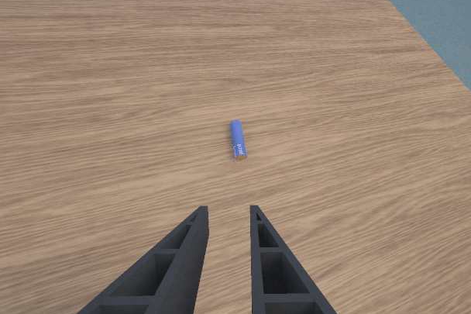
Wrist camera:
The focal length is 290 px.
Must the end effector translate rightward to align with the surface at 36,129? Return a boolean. False
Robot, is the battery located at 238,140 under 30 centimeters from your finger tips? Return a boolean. True
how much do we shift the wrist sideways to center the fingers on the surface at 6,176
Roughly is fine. Left by 22 centimeters.
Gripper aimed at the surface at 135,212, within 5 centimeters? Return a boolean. False
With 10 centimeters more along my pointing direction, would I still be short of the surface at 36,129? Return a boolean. True
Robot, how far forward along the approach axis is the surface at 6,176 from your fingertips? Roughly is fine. 13 centimeters.
